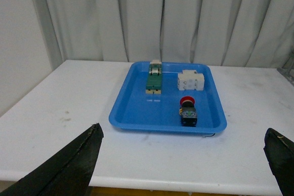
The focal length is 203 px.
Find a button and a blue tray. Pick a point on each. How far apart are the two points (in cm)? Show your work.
Button: pixel (188, 110), depth: about 46.8 cm
Blue tray: pixel (137, 110), depth: about 51.8 cm
Difference in the image plane: about 12.4 cm
Depth difference = 51.8 - 46.8 = 5.0 cm
Total distance = sqrt(difference in the image plane^2 + depth difference^2) = sqrt(12.4^2 + 5.0^2) = 13.4 cm
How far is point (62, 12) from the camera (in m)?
0.666
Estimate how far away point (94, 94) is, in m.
0.584
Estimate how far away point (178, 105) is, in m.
0.541
